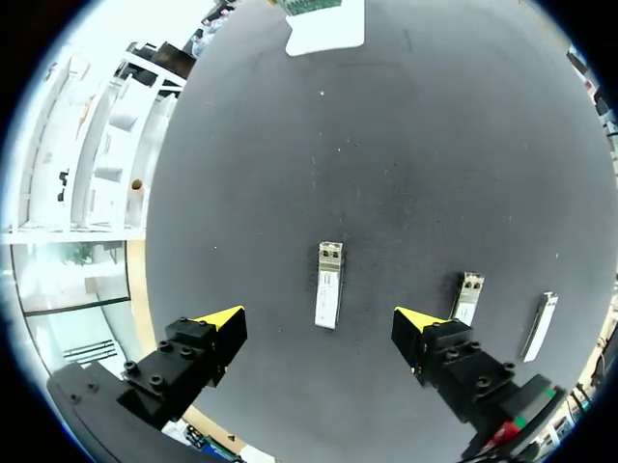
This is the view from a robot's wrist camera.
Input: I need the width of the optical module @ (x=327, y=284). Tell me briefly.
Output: About 1.6 centimetres, judging by the image.
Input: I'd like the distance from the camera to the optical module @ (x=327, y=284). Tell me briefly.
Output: Its depth is about 12.8 centimetres.
